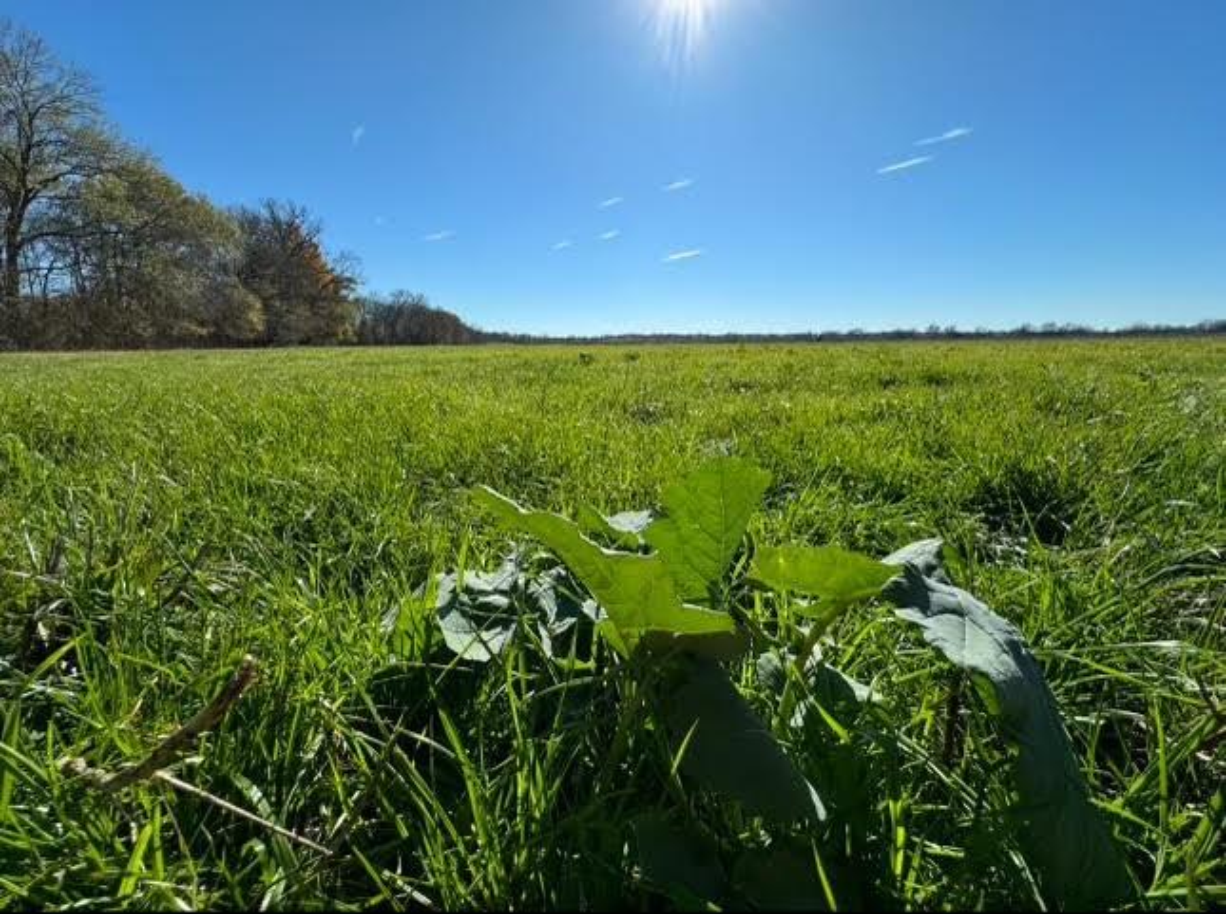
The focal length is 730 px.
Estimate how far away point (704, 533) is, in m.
0.31
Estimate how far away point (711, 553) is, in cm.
31.7
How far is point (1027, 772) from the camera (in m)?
0.25
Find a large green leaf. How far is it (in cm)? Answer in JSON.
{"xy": [1034, 736], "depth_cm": 26.1}
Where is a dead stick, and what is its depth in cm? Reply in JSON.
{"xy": [238, 812], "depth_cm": 26.0}
